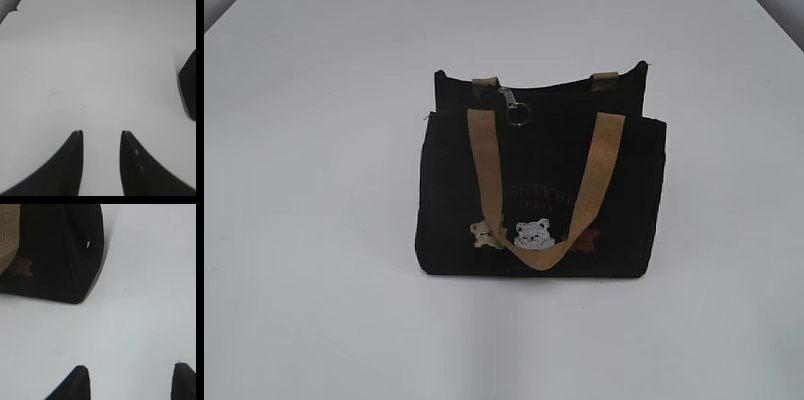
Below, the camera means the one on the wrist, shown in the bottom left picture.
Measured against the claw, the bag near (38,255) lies left.
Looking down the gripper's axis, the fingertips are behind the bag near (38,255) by twenty-seven centimetres.
